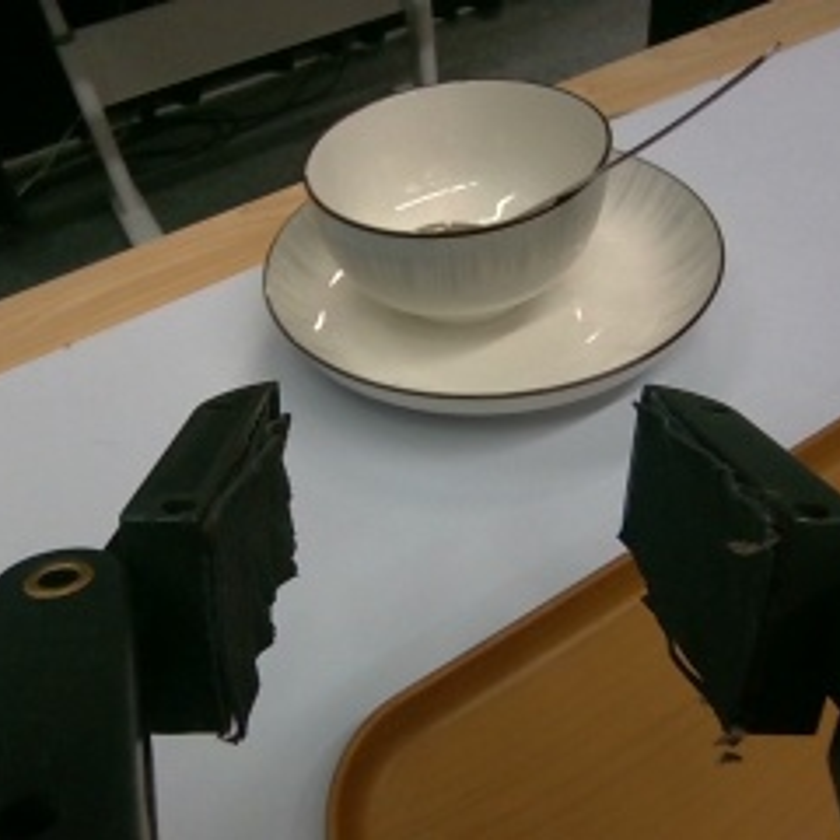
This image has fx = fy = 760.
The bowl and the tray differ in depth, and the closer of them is the tray.
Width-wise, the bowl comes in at 10.6 centimeters.
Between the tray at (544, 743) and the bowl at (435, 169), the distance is 23.5 centimeters.
